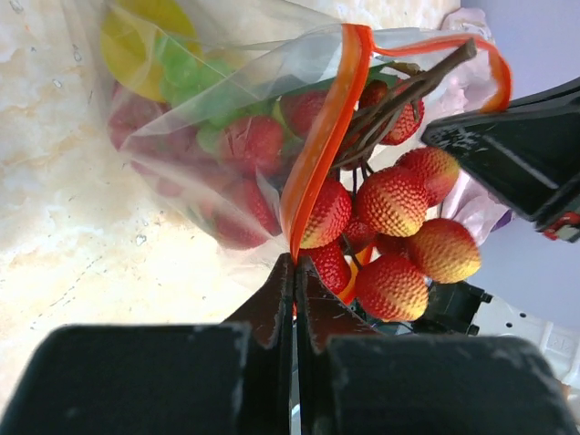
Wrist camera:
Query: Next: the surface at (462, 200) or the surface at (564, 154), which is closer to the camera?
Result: Should be the surface at (564, 154).
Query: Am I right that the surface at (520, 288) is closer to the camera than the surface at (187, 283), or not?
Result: no
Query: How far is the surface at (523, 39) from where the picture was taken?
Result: About 23.2 inches.
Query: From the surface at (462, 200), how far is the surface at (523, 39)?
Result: Looks like 11.2 inches.
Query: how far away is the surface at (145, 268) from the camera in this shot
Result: The surface at (145, 268) sits about 12.2 inches away.
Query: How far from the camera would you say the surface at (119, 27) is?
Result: Depth: 9.9 inches.
